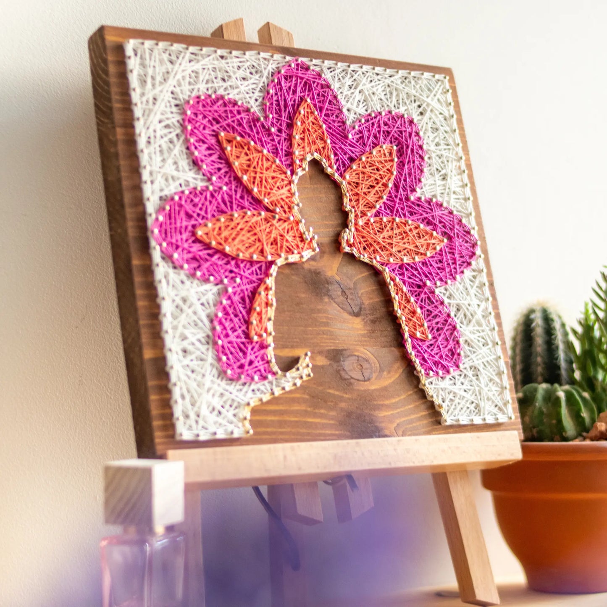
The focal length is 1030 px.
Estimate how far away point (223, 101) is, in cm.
52.0
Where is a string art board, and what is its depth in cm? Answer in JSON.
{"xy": [293, 246], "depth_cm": 52.1}
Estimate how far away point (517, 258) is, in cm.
71.5
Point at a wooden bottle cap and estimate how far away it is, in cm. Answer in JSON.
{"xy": [144, 493], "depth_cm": 43.9}
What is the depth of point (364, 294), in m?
0.539
